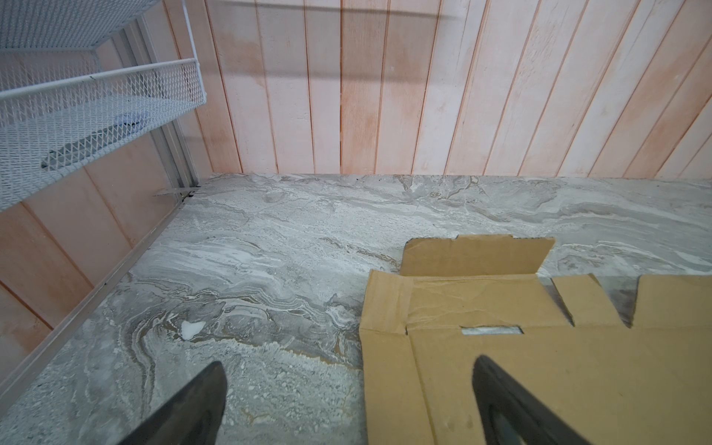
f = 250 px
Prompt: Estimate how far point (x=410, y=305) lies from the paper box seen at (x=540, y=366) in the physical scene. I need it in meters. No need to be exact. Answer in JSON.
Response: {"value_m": 0.11}

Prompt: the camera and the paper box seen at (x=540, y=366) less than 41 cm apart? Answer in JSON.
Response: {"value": true}

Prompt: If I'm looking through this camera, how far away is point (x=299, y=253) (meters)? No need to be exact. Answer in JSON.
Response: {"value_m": 0.31}

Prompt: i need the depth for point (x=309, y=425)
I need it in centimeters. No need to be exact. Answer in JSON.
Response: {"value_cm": 18}

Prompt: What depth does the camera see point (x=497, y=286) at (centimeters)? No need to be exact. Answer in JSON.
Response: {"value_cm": 27}

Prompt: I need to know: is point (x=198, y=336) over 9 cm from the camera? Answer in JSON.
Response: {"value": true}

